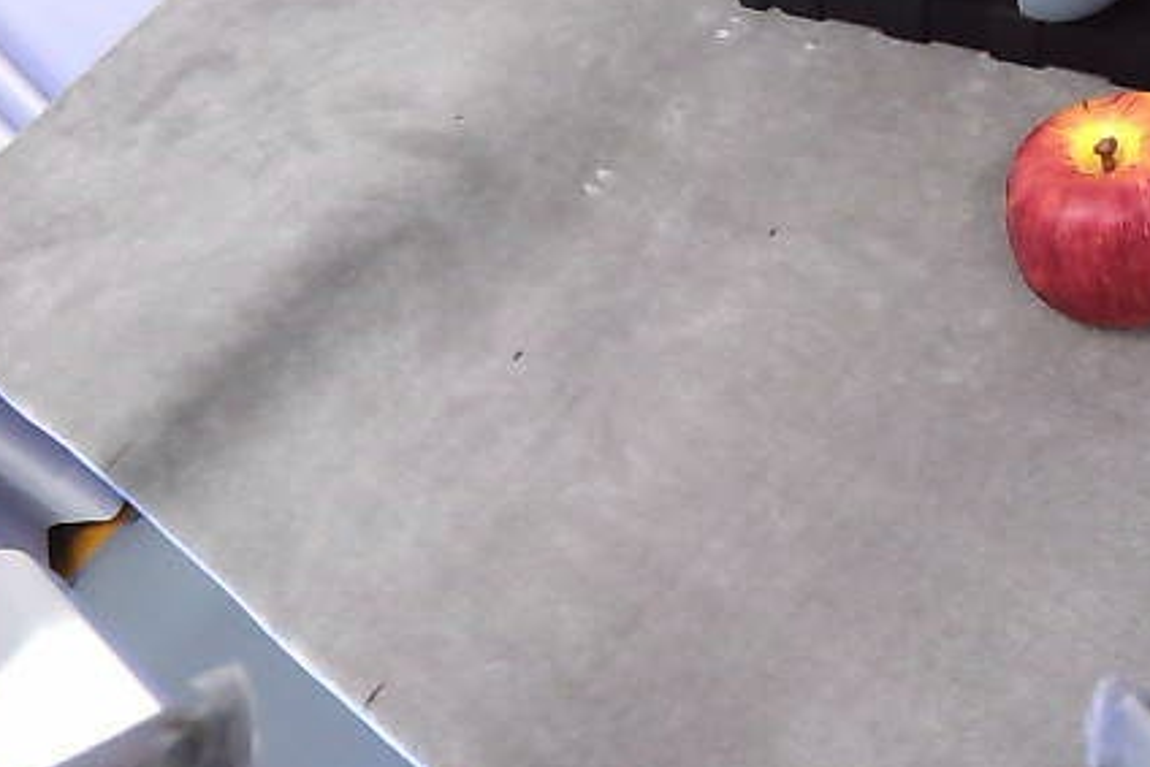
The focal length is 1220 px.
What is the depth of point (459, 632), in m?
0.458
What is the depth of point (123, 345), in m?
0.629
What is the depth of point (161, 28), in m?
0.807
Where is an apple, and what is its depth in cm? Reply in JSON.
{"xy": [1121, 182], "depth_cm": 38.1}
